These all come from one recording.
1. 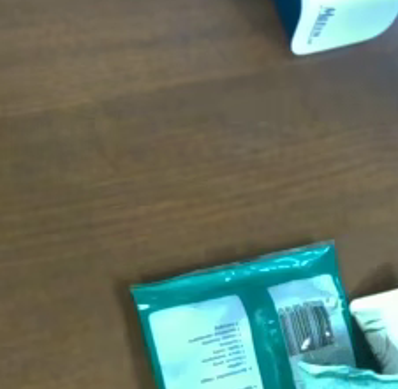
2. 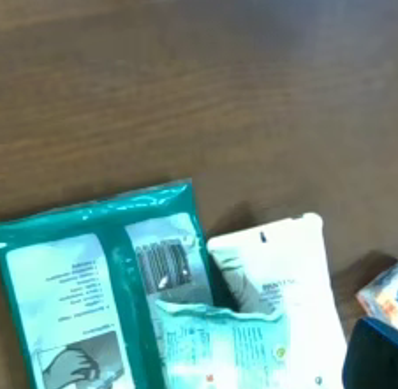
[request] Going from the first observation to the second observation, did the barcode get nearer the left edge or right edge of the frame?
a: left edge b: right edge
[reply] a
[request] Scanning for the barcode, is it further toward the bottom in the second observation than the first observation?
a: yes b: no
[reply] b
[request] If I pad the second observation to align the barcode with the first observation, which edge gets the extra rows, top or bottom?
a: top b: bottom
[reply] a
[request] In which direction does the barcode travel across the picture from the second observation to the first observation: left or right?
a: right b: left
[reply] a
